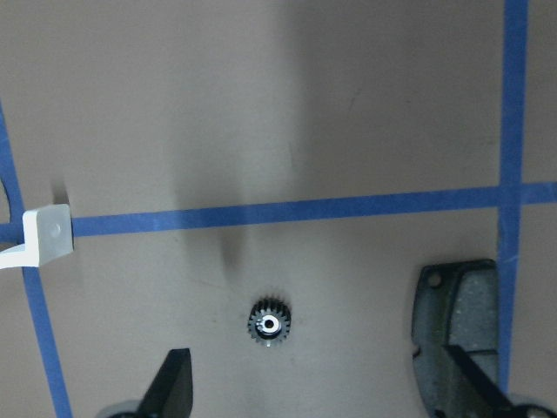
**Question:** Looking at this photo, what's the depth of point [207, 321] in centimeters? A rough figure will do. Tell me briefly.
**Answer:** Roughly 21 cm.

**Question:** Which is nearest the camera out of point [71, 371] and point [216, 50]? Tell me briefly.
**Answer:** Point [216, 50].

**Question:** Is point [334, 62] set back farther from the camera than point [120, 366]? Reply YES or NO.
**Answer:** NO

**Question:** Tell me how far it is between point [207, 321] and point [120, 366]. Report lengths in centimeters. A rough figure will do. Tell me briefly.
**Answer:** They're about 6 cm apart.

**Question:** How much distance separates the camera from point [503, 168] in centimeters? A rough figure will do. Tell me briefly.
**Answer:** It's 19 cm away.

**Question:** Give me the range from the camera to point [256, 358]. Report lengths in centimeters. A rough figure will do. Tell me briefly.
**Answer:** Approximately 22 cm.

